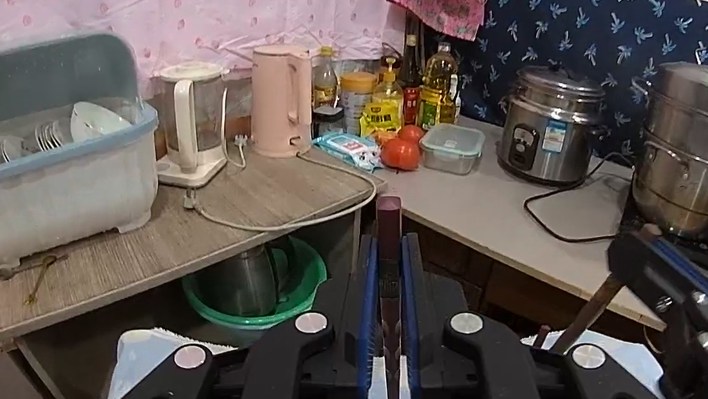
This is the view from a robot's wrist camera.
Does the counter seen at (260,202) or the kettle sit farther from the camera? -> kettle
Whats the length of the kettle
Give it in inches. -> 10.1
